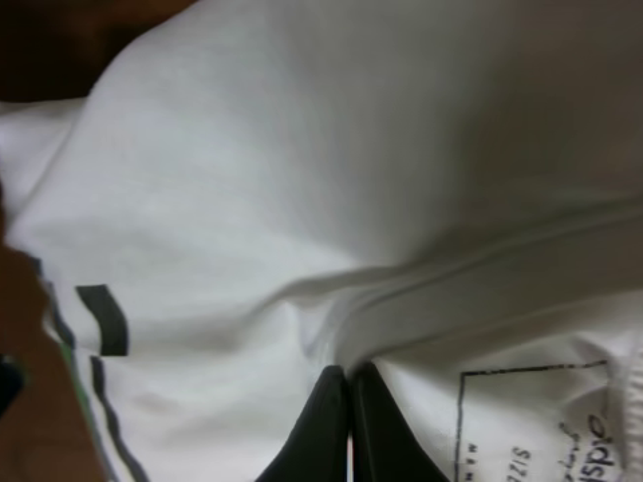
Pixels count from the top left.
- between the surface at <172, 150> and the T-shirt @ <363, 159> which is further from camera
Tell me briefly.
- The surface at <172, 150> sits farther back.
- between the surface at <484, 75> and the surface at <34, 85> which is further from camera
Tell me briefly.
- The surface at <34, 85> sits farther back.
- between the surface at <598, 44> and the surface at <223, 58> which is further from camera
Tell me briefly.
- The surface at <223, 58> sits farther back.
- How far away from the viewer does the surface at <512, 93> sit, in m? Tell me briefly.
- 0.103m from the camera.
- Taking depth into account, what's the distance between the surface at <512, 93> and the T-shirt @ <363, 159>, in m? Tell me briefly.
- Estimated: 0.043m.
- Estimate the camera's range to the surface at <567, 225>. Answer in m. Tell me briefly.
- That's 0.106m.
